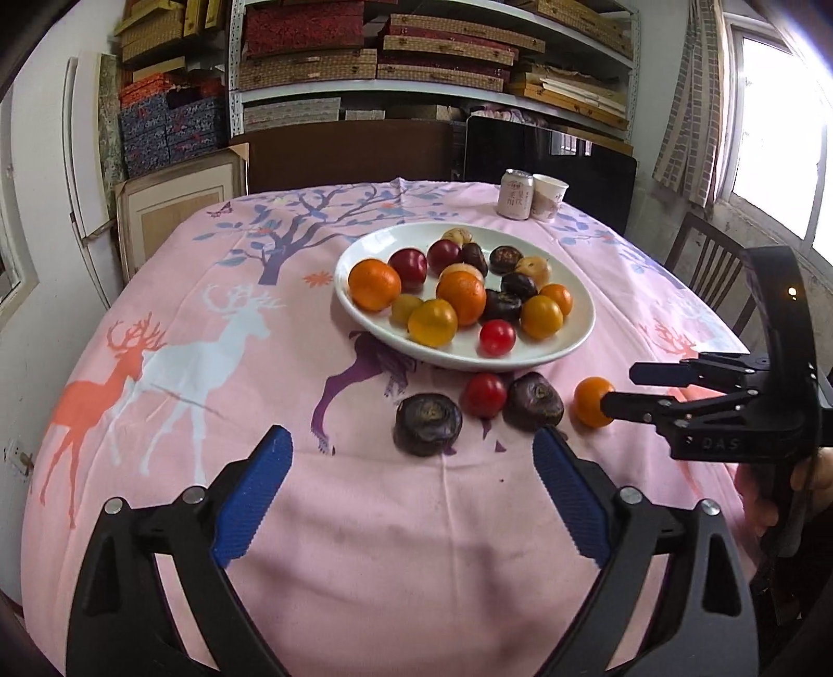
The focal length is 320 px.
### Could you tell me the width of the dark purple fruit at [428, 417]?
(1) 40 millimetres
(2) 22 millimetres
(1)

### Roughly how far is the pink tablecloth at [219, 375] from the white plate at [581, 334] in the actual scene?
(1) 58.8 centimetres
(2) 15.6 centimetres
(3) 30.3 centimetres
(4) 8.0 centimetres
(3)

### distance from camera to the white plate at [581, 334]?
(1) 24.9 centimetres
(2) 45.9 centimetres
(1)

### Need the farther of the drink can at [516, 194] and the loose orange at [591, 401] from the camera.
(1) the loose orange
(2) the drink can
(2)

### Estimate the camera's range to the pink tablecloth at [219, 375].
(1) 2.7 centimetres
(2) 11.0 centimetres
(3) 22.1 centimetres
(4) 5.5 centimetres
(3)

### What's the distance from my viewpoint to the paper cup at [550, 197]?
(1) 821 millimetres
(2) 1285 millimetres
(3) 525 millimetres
(3)

